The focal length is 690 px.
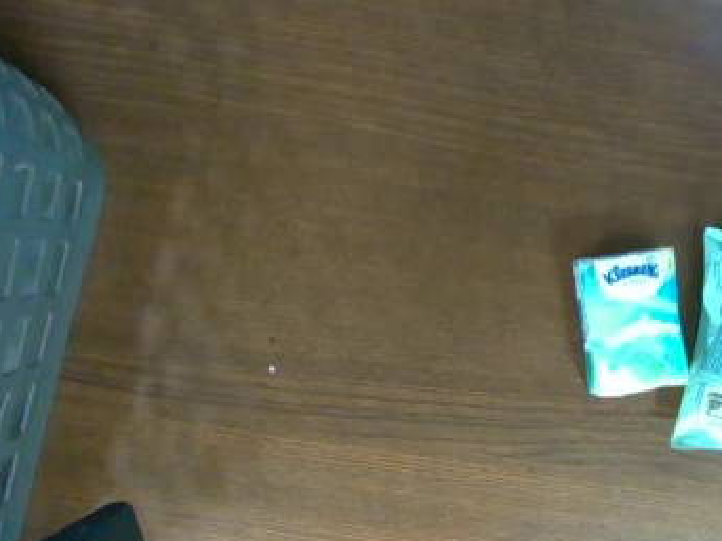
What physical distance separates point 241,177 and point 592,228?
7.95 inches

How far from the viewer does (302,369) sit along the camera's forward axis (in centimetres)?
40.0

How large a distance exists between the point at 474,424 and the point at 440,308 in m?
0.069

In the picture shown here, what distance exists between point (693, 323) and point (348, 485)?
21.8cm

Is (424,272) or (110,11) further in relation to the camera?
(110,11)

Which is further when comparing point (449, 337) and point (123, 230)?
point (123, 230)

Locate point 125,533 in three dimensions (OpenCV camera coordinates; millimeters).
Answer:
(-31, 35, 97)

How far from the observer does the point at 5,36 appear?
1.422 feet

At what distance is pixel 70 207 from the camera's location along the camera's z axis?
0.378m

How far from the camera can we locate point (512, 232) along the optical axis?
382 millimetres

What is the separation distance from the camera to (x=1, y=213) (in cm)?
31.6

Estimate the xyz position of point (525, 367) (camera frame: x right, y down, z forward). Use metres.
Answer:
(0.093, 0.055, 0.379)

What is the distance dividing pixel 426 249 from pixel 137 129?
17.7 cm

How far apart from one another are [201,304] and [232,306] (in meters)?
0.018

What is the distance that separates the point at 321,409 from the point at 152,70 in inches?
8.46

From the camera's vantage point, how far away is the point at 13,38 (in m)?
0.433

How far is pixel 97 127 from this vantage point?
0.423 meters

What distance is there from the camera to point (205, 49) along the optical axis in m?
0.415

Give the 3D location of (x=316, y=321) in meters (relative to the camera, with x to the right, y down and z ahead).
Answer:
(-0.023, 0.029, 0.399)

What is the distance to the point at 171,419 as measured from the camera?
1.349 ft
